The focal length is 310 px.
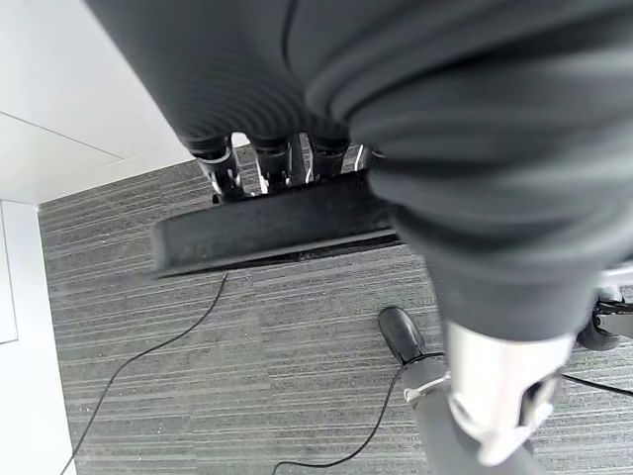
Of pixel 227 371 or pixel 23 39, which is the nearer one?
pixel 23 39

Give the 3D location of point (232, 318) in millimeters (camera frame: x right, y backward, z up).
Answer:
(-233, -795, -160)

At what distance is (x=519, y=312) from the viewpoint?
7.0 centimetres

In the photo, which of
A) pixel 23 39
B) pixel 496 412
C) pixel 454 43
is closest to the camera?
pixel 454 43

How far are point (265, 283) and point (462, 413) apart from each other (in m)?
0.67

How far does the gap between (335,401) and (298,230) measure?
2.375 feet

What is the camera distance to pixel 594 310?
23.63 inches

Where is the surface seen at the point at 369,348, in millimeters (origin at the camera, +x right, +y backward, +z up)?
(106, -717, -215)

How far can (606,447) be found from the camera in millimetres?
627

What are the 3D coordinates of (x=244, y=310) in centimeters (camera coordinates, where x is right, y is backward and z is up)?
(-20.0, -78.5, -13.8)

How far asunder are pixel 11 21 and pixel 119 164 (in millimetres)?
441

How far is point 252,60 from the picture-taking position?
61 millimetres

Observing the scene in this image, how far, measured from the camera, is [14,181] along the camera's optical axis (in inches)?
32.75

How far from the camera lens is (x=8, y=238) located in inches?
32.69

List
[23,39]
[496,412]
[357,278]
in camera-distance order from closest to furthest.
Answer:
[496,412] → [23,39] → [357,278]

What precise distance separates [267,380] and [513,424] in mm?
748

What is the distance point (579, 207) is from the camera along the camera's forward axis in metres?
0.05

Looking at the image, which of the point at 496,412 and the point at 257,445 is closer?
the point at 496,412

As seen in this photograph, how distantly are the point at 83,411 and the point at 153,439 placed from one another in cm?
26.3

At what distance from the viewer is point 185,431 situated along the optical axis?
86.1 cm

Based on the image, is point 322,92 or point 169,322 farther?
point 169,322

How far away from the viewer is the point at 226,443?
32.69 inches

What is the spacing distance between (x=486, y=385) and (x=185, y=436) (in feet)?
3.27
